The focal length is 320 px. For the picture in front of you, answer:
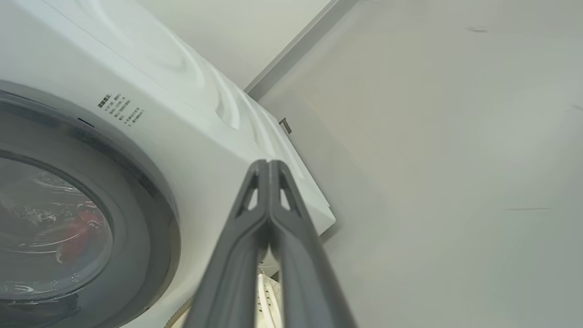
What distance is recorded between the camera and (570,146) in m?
0.445

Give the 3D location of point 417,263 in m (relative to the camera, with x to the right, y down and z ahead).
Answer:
(0.182, 0.144, 0.496)

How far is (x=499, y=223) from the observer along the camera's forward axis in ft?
1.492

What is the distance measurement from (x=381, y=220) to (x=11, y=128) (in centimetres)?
53.5

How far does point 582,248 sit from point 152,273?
533mm

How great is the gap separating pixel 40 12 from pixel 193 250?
1.249 ft

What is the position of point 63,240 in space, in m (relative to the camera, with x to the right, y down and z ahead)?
(-0.382, 0.130, 0.499)

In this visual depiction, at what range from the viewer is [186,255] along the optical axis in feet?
1.662

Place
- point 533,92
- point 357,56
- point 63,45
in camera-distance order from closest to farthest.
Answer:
point 63,45 < point 533,92 < point 357,56

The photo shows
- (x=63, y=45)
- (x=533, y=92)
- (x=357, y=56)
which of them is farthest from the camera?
(x=357, y=56)

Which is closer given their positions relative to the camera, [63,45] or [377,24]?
[63,45]

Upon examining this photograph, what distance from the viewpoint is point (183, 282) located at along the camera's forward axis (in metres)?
0.542

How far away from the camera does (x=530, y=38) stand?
566mm

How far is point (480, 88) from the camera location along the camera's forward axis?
0.578 m

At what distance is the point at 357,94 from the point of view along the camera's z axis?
78.0 cm

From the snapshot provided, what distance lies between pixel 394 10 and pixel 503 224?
0.635 meters

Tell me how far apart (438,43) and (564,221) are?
1.416 feet

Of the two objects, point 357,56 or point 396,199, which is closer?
point 396,199

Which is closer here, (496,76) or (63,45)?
(63,45)

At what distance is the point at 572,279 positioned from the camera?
378mm

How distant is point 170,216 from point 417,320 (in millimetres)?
356

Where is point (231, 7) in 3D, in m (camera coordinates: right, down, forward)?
(-0.167, -0.441, 0.851)

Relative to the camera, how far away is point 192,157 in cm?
40.6
